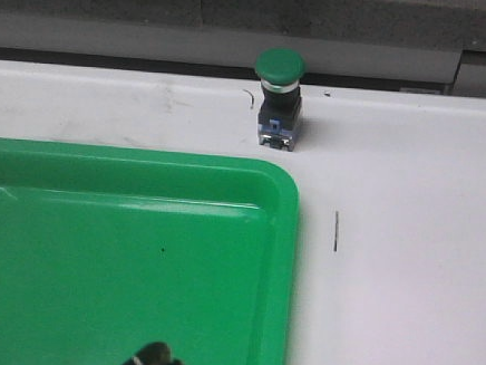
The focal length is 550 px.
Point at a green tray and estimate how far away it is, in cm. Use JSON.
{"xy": [108, 251], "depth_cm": 39.1}
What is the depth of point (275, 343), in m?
0.330
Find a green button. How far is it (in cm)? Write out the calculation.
Position in the image: (279, 65)
Endpoints: (255, 66), (304, 66)
Size in the image = 304 - 255 = 49 px
True size: about 3.7 cm
Distance from the camera = focal length * true size / size in the image = 550 * 3.7 / 49 = 41.5 cm
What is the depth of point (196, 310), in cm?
36.8
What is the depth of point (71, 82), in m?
0.496
